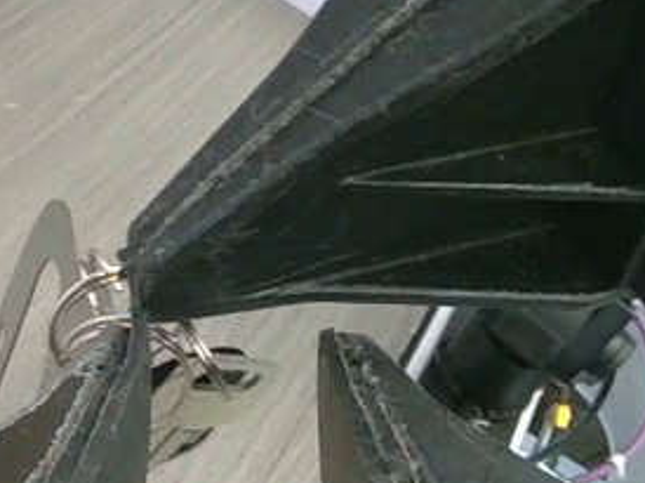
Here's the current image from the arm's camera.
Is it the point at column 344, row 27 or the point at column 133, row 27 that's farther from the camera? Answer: point at column 133, row 27
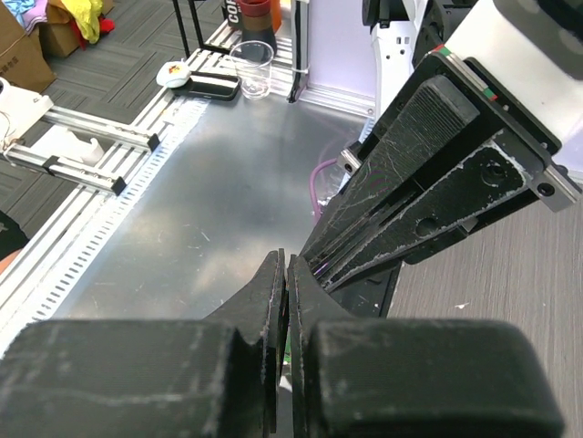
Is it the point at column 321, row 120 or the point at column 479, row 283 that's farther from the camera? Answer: point at column 321, row 120
